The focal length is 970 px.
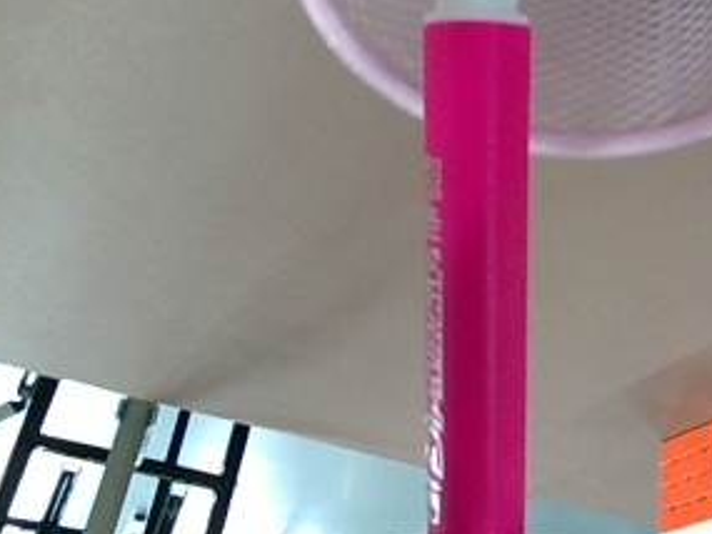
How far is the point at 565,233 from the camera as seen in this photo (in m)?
0.390

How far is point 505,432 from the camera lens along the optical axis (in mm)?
135

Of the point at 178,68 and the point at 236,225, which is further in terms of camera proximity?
the point at 236,225

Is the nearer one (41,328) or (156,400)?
(41,328)

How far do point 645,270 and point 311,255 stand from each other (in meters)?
0.149

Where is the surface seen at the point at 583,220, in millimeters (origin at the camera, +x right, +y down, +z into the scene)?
(91, -18, 379)

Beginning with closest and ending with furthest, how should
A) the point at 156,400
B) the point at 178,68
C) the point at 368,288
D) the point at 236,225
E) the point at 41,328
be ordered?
the point at 178,68
the point at 236,225
the point at 368,288
the point at 41,328
the point at 156,400

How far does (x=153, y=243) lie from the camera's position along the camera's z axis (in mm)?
462

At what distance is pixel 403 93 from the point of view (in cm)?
17.1

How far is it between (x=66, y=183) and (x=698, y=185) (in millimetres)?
257

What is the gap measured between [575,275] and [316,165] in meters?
0.126

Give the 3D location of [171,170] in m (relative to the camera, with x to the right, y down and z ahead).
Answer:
(-0.071, -0.039, 0.403)

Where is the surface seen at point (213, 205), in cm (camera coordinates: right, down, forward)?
(-5.8, -2.6, 42.2)

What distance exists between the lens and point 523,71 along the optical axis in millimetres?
123

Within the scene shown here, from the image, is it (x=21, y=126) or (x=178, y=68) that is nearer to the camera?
(x=178, y=68)

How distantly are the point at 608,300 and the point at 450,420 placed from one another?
318 millimetres

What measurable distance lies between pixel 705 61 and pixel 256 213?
0.272m

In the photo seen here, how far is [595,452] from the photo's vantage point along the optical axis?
0.624m

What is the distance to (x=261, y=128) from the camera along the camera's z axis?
14.34 inches

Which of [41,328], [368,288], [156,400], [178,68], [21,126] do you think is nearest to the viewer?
[178,68]

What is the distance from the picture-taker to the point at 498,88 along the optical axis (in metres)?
0.121

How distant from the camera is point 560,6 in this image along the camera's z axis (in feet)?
0.617

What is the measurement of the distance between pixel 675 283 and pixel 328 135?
167mm
